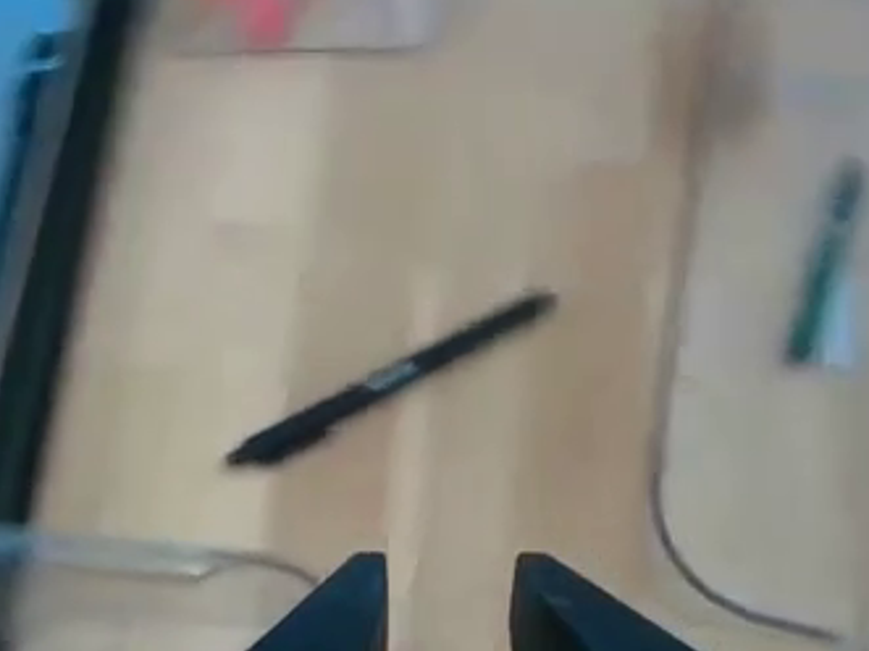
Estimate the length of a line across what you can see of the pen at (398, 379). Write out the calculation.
Real span: about 14.8 cm
Edge pixels: (233, 467), (556, 296)
Apparent span = sqrt((556 - 233)^2 + (467 - 296)^2) = 365 px
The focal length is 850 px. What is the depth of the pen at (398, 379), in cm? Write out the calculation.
Depth = focal length * real span / apparent span = 850 * 14.8 / 365 = 34.5 cm
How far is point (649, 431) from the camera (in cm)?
32.6
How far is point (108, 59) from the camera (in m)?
0.41
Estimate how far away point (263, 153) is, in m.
0.39
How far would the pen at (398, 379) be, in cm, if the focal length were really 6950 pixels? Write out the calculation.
Depth = focal length * real span / apparent span = 6950 * 14.8 / 365 = 281.8 cm
